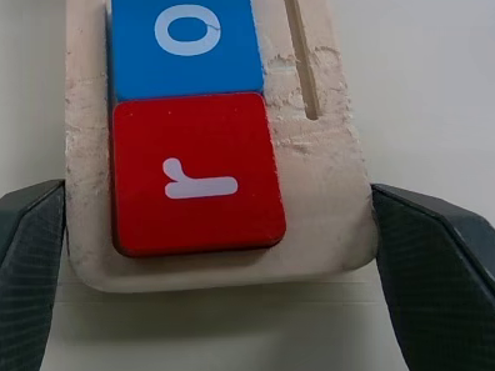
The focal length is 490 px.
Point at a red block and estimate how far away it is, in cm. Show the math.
Position in the image: (195, 169)
Edge pixels: (115, 180), (275, 168)
Apparent size = √((275 - 115)² + (180 - 168)²) = 160 px
Actual size ≈ 3.0 cm
Depth = focal length · actual size / apparent size = 490 · 3.0 / 160 = 9.2 cm
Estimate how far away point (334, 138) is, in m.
0.104
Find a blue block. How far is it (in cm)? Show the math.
Position in the image: (184, 38)
Edge pixels: (111, 40), (255, 31)
Apparent size = √((255 - 111)² + (40 - 31)²) = 144 px
Actual size ≈ 3.1 cm
Depth = focal length · actual size / apparent size = 490 · 3.1 / 144 = 10.5 cm
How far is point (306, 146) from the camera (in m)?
0.103
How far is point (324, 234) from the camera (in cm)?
9.6
